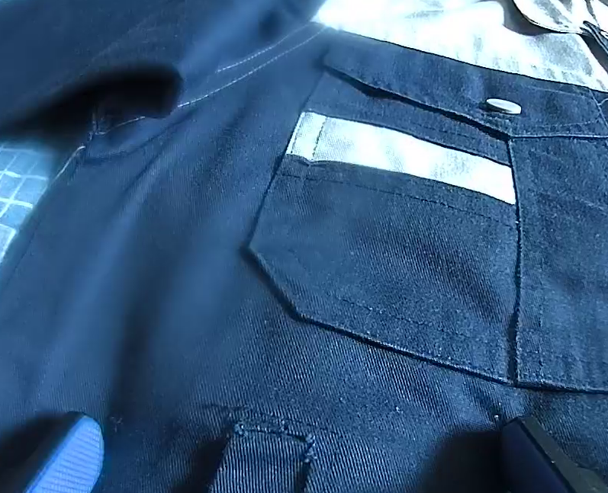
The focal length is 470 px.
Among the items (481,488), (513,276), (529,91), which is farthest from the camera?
(529,91)

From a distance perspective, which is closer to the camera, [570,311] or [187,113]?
[570,311]

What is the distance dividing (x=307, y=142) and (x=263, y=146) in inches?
0.66

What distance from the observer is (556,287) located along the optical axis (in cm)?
13.9

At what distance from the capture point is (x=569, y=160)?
17.7 centimetres

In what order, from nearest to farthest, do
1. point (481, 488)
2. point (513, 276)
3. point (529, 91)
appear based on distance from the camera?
1. point (481, 488)
2. point (513, 276)
3. point (529, 91)

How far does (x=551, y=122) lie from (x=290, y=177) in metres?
0.130

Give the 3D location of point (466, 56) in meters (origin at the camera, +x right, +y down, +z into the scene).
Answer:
(0.088, -0.105, 0.229)

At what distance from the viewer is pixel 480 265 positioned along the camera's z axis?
14.3 centimetres

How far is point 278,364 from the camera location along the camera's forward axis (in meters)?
0.122

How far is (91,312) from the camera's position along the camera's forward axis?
0.130 m

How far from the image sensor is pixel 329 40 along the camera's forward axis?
0.231m

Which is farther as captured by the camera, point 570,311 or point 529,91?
point 529,91

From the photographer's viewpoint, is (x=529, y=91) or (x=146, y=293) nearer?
(x=146, y=293)

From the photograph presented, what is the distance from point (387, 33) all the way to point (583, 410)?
215 mm

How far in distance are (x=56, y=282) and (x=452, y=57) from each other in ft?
0.705

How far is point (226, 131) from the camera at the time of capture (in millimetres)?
181

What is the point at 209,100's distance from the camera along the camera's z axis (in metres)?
0.193

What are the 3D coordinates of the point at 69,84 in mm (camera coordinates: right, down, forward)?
(-90, -64, 157)

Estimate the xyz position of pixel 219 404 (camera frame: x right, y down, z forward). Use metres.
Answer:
(-0.022, 0.041, 0.114)

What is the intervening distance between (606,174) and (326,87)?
132mm

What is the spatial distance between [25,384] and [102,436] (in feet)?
0.101

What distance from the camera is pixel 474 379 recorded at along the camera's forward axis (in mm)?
120
